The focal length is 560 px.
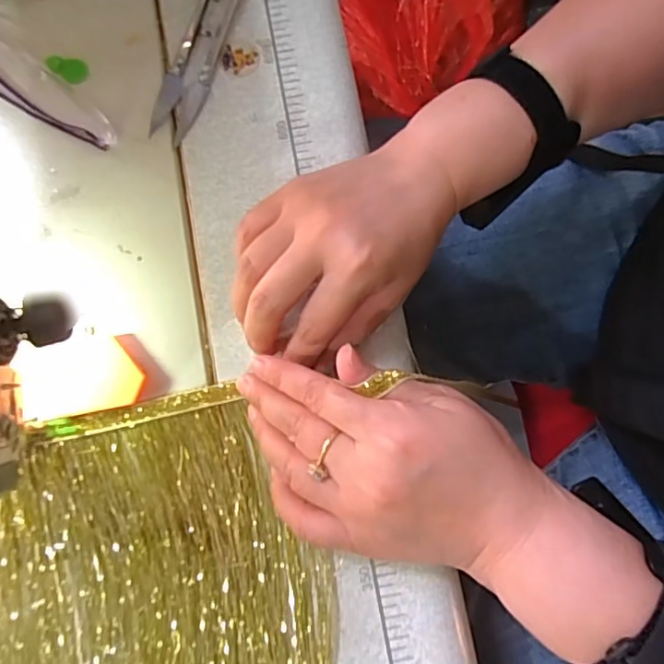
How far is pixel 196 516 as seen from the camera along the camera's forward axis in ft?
1.00

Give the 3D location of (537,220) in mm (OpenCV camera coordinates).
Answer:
(157, -86, 420)

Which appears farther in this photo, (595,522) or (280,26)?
(280,26)

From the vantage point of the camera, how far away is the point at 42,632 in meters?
0.30

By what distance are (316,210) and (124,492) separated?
0.18m

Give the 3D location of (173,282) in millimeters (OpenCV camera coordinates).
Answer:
(-90, -29, 320)

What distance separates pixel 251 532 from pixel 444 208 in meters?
0.20

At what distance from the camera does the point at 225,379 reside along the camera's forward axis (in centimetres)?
31.0

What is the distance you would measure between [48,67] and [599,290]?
409 millimetres

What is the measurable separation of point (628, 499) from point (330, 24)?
0.41 meters

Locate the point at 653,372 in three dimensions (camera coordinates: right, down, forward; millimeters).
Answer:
(200, 24, 347)

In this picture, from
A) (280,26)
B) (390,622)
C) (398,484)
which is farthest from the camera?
(280,26)

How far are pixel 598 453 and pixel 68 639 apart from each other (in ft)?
1.34

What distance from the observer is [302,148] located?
0.32 metres

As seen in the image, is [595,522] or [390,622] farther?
[390,622]

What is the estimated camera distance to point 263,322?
269mm

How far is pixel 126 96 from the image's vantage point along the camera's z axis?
1.070 ft

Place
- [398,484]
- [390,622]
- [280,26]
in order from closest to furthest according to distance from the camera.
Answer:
[398,484]
[390,622]
[280,26]

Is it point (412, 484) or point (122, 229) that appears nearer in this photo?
point (412, 484)

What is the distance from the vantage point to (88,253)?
319 millimetres

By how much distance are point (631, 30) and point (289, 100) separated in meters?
0.19

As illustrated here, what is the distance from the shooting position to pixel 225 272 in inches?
12.50

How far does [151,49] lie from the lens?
1.082 ft
